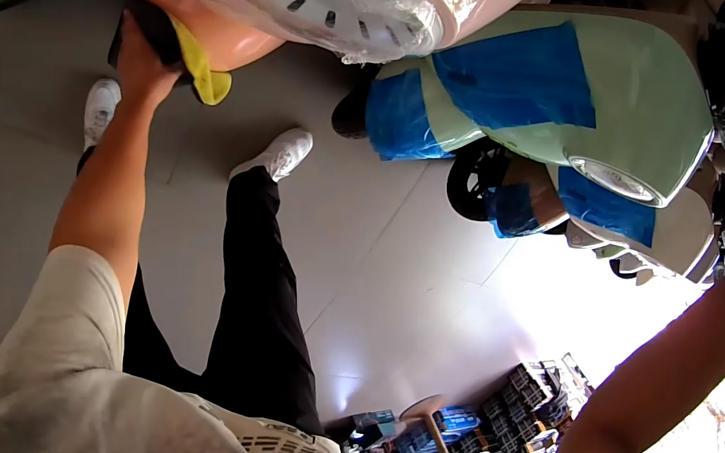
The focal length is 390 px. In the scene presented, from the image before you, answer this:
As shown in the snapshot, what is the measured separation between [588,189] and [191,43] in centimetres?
88.9

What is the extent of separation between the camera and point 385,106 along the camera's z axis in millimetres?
777

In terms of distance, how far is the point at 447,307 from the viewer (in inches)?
87.90

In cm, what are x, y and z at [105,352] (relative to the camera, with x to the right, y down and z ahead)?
(-18.7, 10.2, 24.0)

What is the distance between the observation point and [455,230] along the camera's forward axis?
1.752 meters

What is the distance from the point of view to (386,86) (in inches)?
30.04

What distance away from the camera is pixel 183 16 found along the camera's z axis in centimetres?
53.1

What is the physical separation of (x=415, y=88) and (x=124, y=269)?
2.005ft

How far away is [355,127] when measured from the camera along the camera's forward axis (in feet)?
3.156

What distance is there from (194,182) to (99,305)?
1.016 meters

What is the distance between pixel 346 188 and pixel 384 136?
1.844ft

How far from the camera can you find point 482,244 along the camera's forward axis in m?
1.968

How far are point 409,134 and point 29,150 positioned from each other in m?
1.177

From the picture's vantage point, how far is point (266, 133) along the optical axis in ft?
3.762

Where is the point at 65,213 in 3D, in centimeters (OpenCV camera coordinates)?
(-28.2, -0.6, 29.9)

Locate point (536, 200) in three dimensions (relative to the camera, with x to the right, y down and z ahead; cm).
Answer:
(56.9, -7.1, 118.5)

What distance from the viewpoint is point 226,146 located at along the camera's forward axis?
45.38 inches
